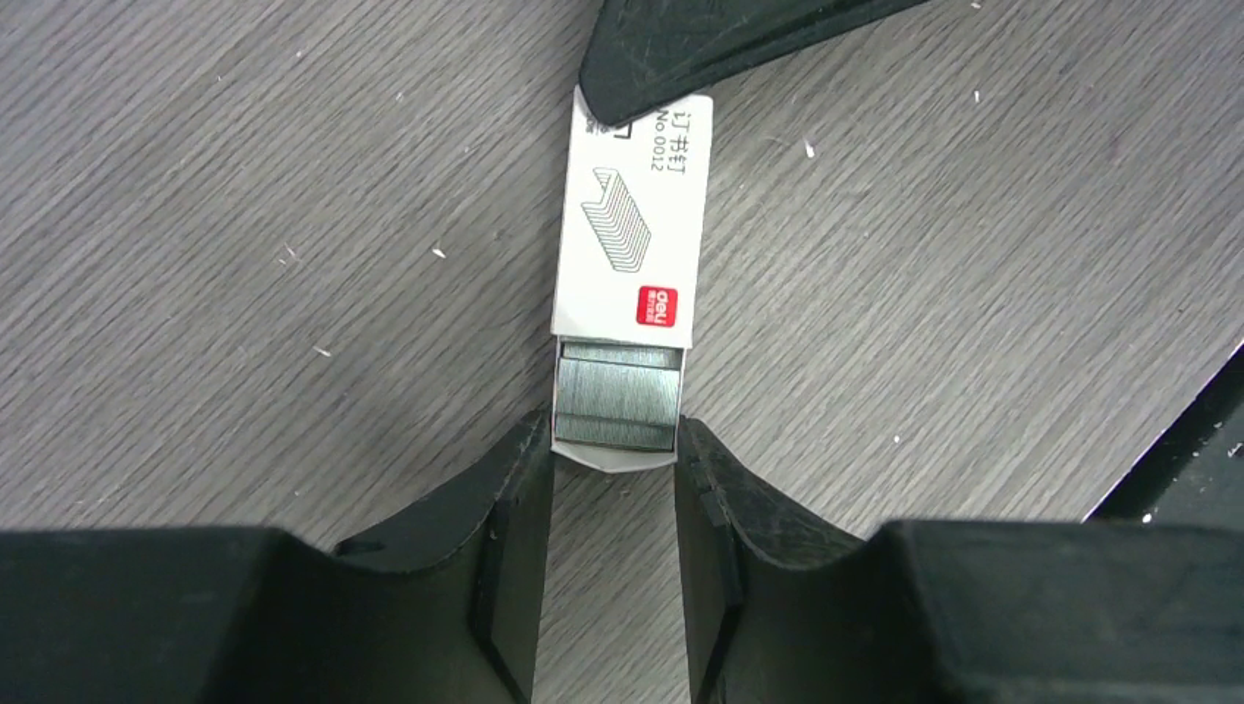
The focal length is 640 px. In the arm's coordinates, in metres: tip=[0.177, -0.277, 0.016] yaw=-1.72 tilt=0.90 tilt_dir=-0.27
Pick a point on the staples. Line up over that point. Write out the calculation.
Staples: at (618, 399)
Spot straight below the gripper: (608, 431)
Offset right in the picture ≈ 0.000 m
Offset up in the picture ≈ 0.008 m
Picture right, in the arm's axes = (cos(yaw), sin(yaw)) = (cos(-1.72), sin(-1.72)) = (-0.149, -0.989)
Picture up, in the arm's axes = (-sin(yaw), cos(yaw)) = (0.989, -0.149)
Move = offset right × picture right + offset up × picture up = 0.000 × (-0.149, -0.989) + 0.008 × (0.989, -0.149) = (0.008, -0.001) m
Target = tip + move = (0.177, -0.277) + (0.008, -0.001) = (0.185, -0.278) m
Length of the move = √(0.008² + (-0.001)²) = 0.008 m
Lined up before the move (within 0.02 m)? 0.008 < 0.02, so yes
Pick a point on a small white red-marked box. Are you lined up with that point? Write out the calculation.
Small white red-marked box: at (633, 220)
Spot straight below the gripper: (608, 431)
Offset right in the picture ≈ 0.003 m
Offset up in the picture ≈ 0.046 m
Picture right, in the arm's axes = (cos(yaw), sin(yaw)) = (cos(-1.72), sin(-1.72)) = (-0.149, -0.989)
Picture up, in the arm's axes = (-sin(yaw), cos(yaw)) = (0.989, -0.149)
Move = offset right × picture right + offset up × picture up = 0.003 × (-0.149, -0.989) + 0.046 × (0.989, -0.149) = (0.045, -0.010) m
Target = tip + move = (0.177, -0.277) + (0.045, -0.010) = (0.222, -0.287) m
Length of the move = √(0.045² + (-0.010)²) = 0.046 m
Lined up (within 0.02 m)? 0.046 ≥ 0.02, so no
